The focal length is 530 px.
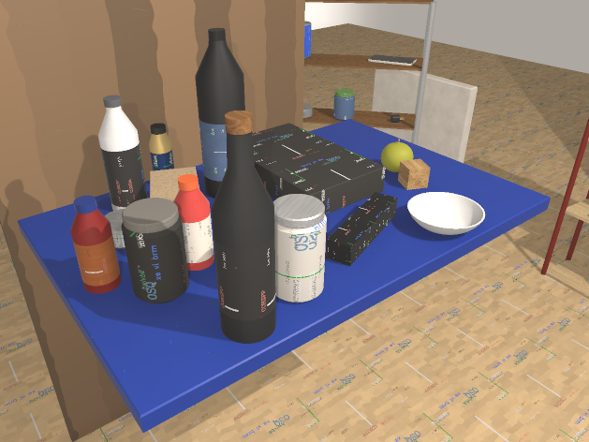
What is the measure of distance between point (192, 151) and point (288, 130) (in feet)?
1.055

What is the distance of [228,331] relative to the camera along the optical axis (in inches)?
27.42

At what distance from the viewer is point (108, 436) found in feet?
5.122

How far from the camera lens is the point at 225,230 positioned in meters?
0.611

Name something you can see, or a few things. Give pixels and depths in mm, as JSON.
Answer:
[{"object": "jar", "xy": [300, 247], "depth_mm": 713}, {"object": "bowl", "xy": [446, 213], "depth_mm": 983}, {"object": "bottle", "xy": [160, 148], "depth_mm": 1031}]

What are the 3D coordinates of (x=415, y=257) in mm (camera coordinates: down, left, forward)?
(60, -194, 870)

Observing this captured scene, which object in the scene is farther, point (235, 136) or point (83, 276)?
point (83, 276)

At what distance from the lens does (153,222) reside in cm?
69.4

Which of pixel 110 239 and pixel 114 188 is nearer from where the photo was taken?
pixel 110 239

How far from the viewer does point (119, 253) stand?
871mm

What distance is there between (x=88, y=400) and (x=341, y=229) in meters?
1.067

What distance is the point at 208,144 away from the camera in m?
0.979

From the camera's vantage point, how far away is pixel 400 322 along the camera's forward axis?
202.1 centimetres

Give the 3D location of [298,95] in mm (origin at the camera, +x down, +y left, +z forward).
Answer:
(-365, -11, 1540)

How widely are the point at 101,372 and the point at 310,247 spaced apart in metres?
1.055

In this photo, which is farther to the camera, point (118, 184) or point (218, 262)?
point (118, 184)

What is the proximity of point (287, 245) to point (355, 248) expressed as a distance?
6.64 inches

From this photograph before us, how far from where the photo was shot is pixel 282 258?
0.729 meters
